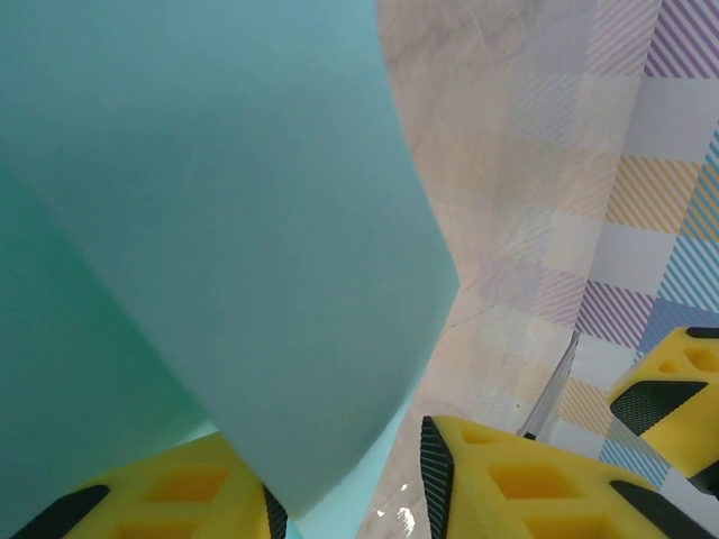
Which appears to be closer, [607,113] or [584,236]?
[607,113]

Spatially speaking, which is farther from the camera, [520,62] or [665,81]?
[665,81]

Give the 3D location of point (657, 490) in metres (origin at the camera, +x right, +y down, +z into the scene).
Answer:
(0.469, 0.337, 0.671)

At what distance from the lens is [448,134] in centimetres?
14.8

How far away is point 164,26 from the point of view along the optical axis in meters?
0.07

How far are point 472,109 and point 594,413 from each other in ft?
2.29

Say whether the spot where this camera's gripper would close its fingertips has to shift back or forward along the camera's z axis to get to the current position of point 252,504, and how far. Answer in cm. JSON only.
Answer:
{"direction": "back", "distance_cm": 3.2}

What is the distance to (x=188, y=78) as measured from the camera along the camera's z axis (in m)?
0.07

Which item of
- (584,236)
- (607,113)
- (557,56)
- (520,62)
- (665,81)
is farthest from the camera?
(665,81)

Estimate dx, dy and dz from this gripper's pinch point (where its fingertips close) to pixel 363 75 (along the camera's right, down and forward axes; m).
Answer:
(0.002, -0.082, 0.012)

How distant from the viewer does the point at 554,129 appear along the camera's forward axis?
0.25m

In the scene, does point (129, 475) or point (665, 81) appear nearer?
point (129, 475)

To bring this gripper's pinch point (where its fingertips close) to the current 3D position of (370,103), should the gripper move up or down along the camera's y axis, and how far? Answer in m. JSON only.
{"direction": "up", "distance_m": 0.077}

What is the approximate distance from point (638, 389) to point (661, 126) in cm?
50.2

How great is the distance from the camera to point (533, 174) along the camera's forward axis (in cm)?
23.7

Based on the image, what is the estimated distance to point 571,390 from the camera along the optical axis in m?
0.71

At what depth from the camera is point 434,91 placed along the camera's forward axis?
13.3 centimetres

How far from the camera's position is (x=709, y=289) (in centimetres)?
53.7

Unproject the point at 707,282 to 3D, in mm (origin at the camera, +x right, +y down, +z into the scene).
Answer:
(435, 14, 536)

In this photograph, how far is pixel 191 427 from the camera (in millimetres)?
93

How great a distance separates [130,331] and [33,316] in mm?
16

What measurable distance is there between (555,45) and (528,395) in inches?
13.30

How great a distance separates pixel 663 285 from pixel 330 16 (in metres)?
0.63

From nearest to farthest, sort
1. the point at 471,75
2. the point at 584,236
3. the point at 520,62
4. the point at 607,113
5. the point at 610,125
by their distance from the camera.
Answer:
the point at 471,75
the point at 520,62
the point at 607,113
the point at 610,125
the point at 584,236

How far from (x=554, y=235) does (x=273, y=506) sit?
306mm

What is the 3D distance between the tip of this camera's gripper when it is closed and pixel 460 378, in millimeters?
158

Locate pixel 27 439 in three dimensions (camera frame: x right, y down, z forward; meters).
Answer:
(-0.050, 0.026, 0.067)
